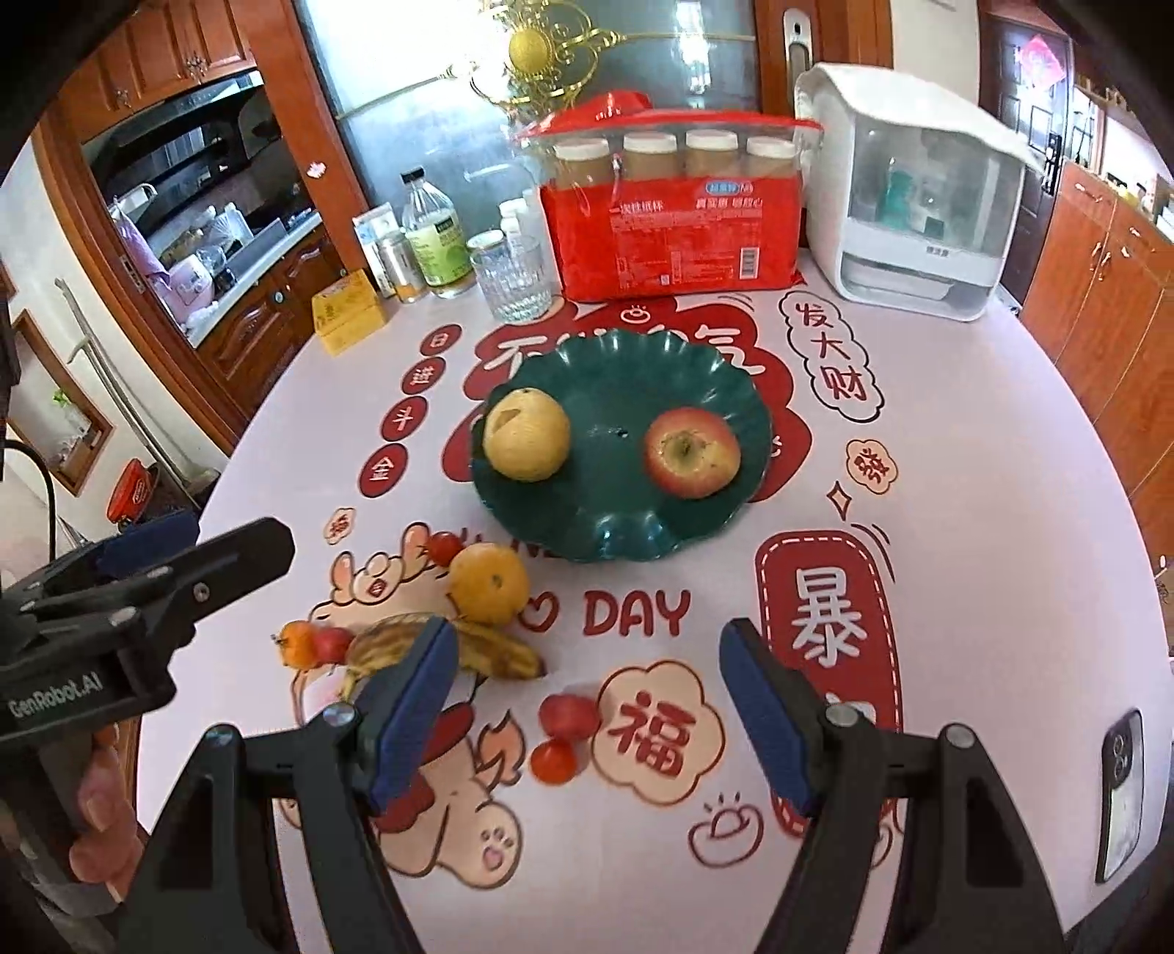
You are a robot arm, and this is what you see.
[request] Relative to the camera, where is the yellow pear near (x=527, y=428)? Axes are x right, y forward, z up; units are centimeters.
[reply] (-4.3, 31.4, 5.4)
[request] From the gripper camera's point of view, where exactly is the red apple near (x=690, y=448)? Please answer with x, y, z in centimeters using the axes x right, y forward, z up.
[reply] (6.7, 28.7, 3.7)
